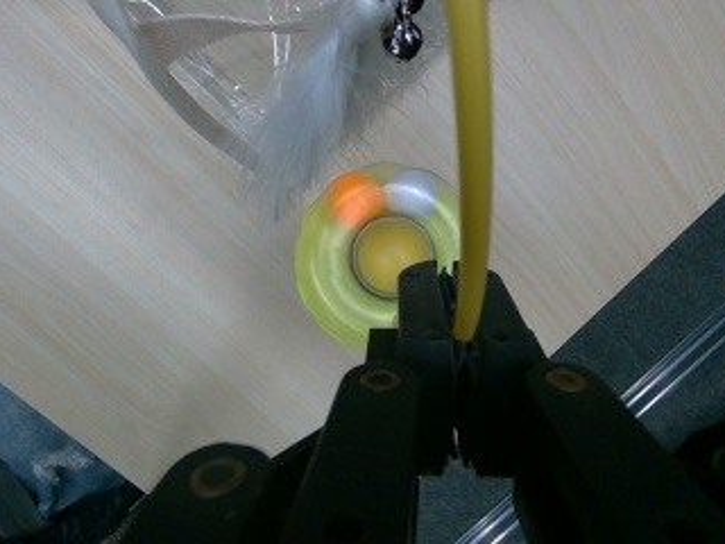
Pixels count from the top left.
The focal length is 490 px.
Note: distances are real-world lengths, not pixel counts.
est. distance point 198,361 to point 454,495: 97.4 centimeters
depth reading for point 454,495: 115.9 centimeters
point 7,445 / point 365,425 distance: 43.6 centimeters
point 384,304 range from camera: 17.4 centimeters
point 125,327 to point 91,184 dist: 10.2 centimeters
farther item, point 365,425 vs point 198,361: Point 198,361
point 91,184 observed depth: 34.7 centimeters
